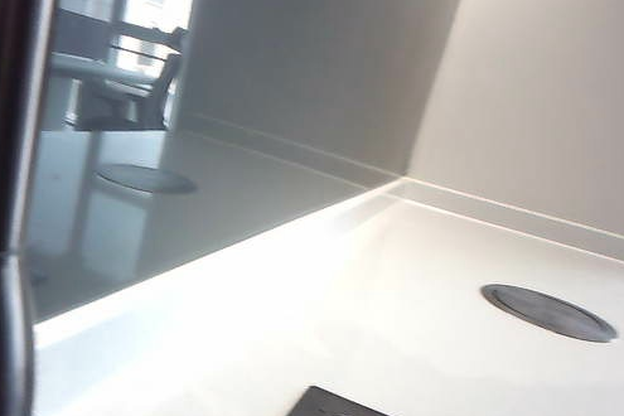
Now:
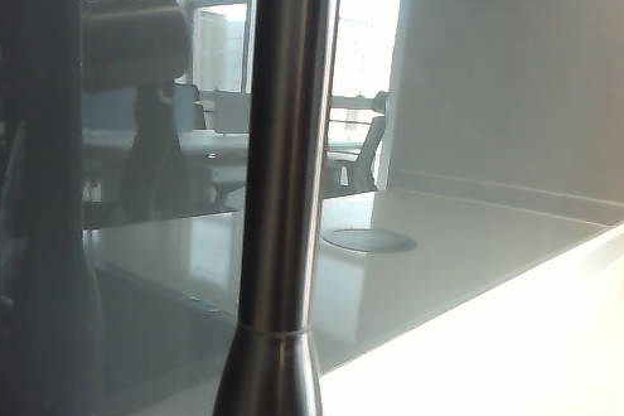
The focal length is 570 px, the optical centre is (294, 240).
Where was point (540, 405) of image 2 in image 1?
[287, 342]
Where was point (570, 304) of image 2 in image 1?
[328, 254]
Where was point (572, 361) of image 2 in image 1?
[321, 303]
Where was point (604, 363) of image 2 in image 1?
[347, 306]
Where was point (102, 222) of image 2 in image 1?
out of view
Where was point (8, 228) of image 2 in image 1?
out of view
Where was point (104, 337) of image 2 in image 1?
out of view
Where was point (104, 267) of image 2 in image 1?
out of view
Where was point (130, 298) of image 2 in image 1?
out of view
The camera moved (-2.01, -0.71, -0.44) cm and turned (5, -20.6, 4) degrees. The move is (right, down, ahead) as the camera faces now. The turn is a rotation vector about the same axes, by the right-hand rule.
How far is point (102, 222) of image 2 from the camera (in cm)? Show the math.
Match in image 1: out of view, so can't triangulate
Estimated depth ~ 21.3 cm
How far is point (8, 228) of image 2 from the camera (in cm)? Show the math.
Match in image 1: out of view, so can't triangulate
Estimated depth ~ 18.8 cm
